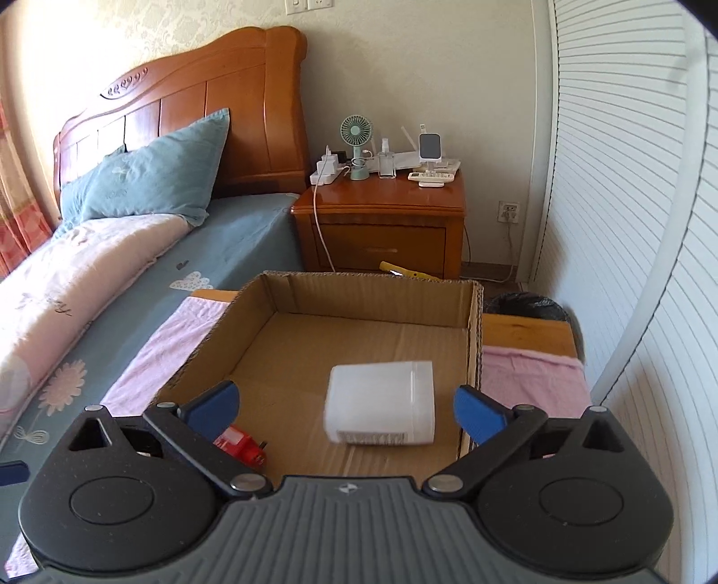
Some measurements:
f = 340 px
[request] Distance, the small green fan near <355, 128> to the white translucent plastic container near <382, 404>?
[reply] Around 0.926 meters.
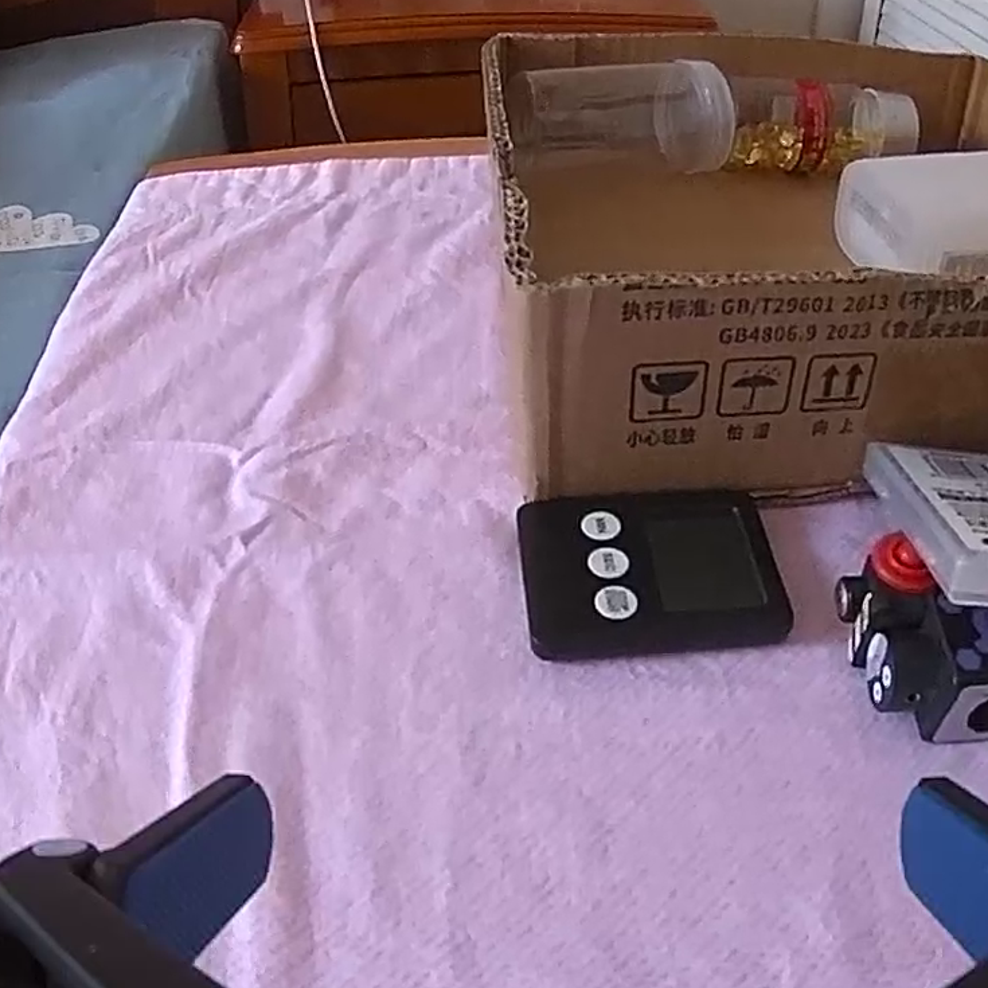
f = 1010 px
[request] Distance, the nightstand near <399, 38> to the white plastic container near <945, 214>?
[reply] Around 0.712 meters.
